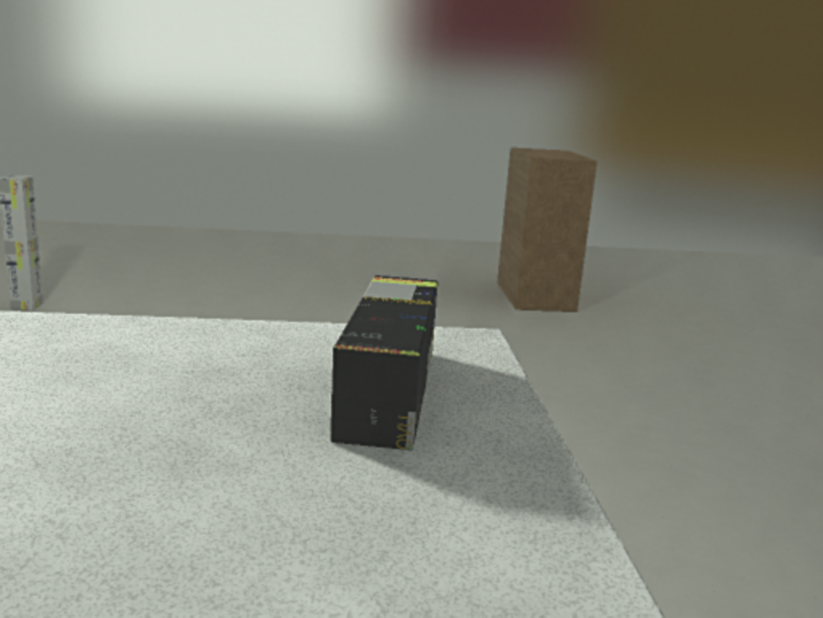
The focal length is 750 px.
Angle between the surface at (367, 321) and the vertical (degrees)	90
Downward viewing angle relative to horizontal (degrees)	17
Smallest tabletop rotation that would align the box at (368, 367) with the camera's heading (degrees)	4
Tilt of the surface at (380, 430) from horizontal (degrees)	90
